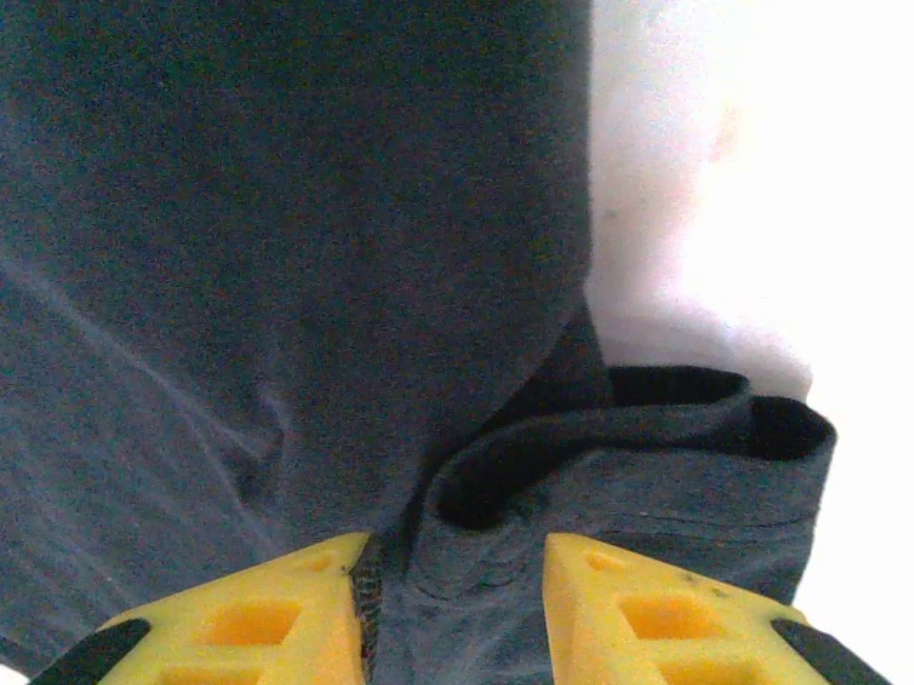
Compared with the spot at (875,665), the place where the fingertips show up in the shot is higher.
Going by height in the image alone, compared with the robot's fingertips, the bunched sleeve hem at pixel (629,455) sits higher.
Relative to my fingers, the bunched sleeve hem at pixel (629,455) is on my right.
